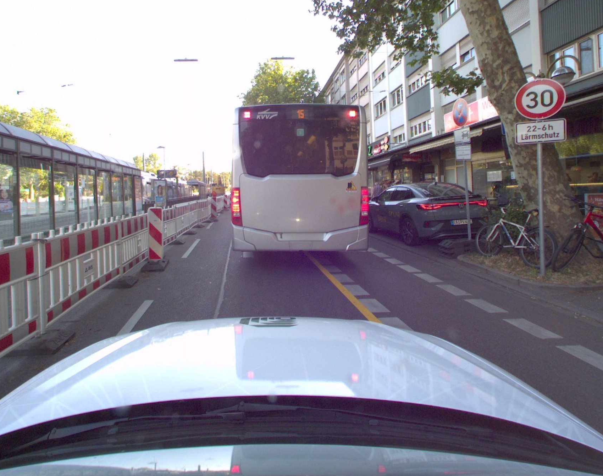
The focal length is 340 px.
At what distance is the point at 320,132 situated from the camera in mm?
6014

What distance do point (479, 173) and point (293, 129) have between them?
1419 centimetres

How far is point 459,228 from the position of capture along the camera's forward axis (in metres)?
8.53

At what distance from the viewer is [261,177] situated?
708 cm

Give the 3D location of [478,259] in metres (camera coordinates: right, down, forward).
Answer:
(3.25, 0.35, 6.97)

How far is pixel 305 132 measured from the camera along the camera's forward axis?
607 centimetres

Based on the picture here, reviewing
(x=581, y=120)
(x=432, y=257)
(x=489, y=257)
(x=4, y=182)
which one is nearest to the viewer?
(x=4, y=182)

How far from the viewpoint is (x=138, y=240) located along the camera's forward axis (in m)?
6.36

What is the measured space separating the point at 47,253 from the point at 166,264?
3447 millimetres

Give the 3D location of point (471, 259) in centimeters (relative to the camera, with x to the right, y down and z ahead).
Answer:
(318, 35, 708)

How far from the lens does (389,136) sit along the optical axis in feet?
86.8

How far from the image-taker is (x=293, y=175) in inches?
240

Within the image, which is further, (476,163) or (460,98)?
(476,163)

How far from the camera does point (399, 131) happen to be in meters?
25.1

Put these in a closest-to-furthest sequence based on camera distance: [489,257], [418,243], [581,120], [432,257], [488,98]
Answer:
[488,98] < [489,257] < [432,257] < [418,243] < [581,120]

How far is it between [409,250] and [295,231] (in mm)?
3772

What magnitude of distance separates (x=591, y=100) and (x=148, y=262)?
36.0 ft

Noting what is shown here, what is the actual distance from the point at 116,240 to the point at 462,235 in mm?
7577

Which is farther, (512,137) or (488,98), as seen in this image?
(488,98)

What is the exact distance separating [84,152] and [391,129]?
21917 mm

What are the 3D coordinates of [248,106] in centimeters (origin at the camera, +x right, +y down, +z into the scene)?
(-98, -235, 594)

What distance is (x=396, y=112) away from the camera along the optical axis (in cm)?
2497

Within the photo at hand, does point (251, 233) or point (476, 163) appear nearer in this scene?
point (251, 233)
